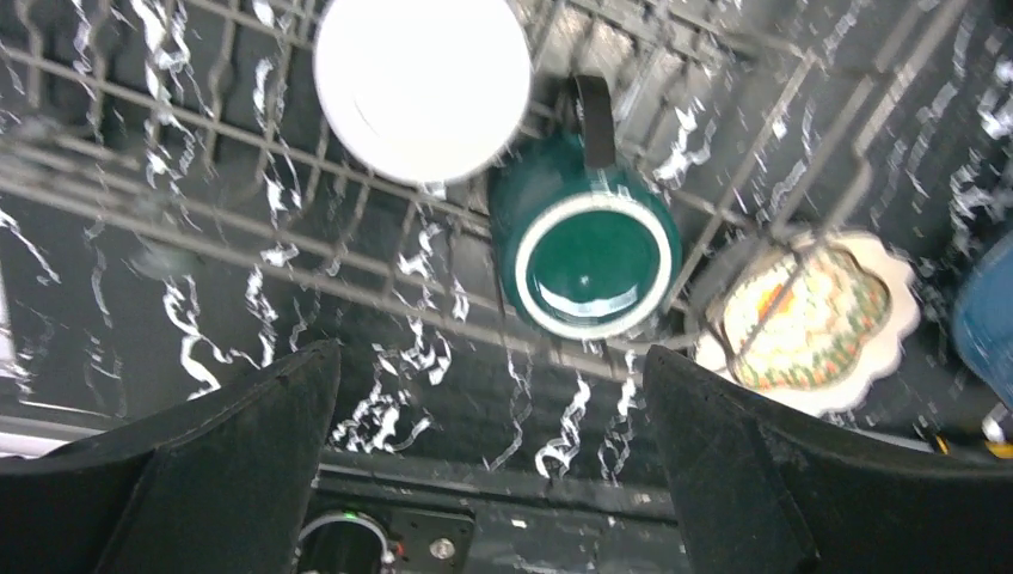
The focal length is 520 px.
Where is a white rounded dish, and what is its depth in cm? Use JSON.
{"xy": [419, 62], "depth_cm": 21.9}
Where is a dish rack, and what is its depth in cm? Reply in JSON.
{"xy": [65, 170], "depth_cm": 28.8}
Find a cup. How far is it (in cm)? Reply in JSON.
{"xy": [585, 233], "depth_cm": 22.1}
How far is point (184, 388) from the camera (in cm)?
35.2
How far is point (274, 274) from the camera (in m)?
0.32
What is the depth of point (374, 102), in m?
0.23
